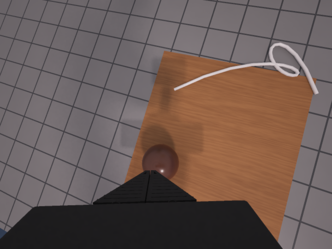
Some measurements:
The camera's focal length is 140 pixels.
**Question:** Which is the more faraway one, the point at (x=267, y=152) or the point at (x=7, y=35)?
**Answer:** point at (x=7, y=35)

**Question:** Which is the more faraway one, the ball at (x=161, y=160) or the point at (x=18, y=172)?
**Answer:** point at (x=18, y=172)

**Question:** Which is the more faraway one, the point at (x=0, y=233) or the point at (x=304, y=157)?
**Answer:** point at (x=0, y=233)

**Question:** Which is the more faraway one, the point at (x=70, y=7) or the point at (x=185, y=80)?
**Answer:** point at (x=70, y=7)

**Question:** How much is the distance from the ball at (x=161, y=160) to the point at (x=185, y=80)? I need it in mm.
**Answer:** 148

